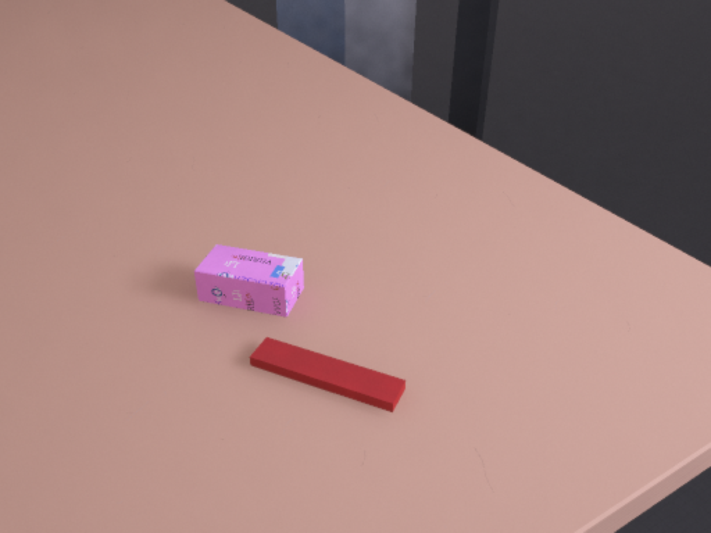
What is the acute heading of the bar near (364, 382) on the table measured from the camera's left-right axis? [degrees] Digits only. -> 24
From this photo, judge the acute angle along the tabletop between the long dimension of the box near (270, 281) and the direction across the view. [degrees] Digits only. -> 16
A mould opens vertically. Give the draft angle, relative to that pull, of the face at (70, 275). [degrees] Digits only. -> 90
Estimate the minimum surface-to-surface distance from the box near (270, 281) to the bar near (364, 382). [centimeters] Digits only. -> 3
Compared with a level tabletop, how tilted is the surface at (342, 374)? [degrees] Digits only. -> 0
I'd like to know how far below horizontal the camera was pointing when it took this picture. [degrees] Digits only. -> 35
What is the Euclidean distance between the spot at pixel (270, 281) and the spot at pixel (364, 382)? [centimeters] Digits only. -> 11
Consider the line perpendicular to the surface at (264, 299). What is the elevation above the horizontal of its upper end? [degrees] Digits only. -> 0
